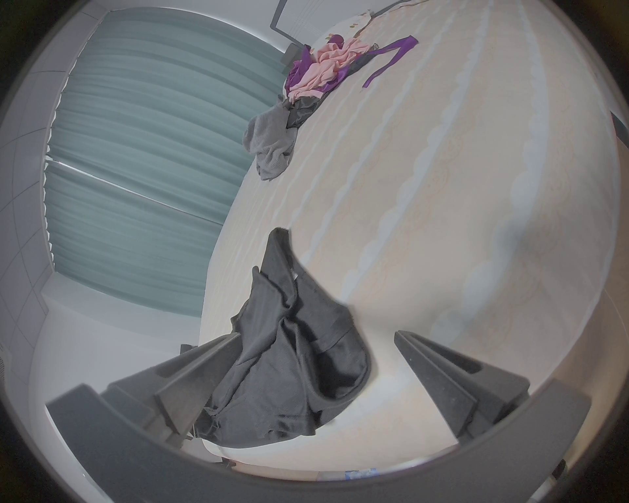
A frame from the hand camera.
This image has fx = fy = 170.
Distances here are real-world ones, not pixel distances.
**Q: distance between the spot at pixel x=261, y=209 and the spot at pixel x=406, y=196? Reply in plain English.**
Estimated: 37.1 cm.

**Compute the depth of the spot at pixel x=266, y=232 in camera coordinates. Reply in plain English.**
Roughly 33.6 cm.

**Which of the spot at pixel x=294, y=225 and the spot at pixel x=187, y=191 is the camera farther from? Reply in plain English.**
The spot at pixel x=187, y=191 is the farther one.

